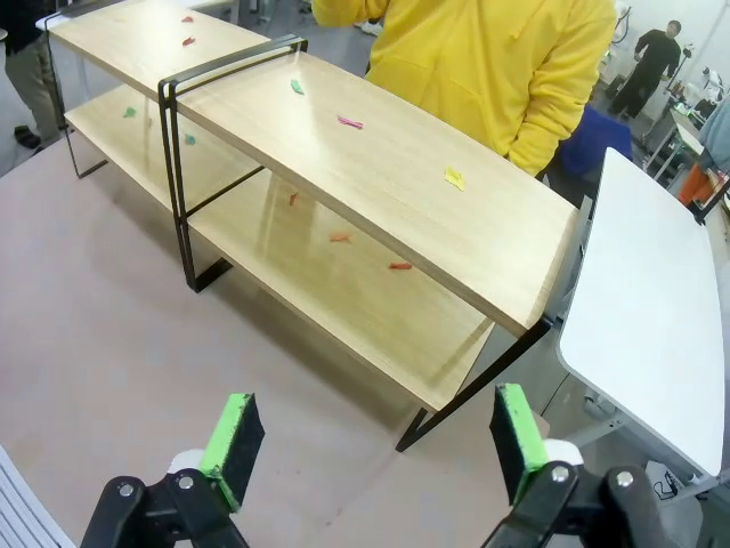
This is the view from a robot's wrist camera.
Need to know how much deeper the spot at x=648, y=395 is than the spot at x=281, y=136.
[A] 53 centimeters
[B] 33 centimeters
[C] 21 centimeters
[B] 33 centimeters
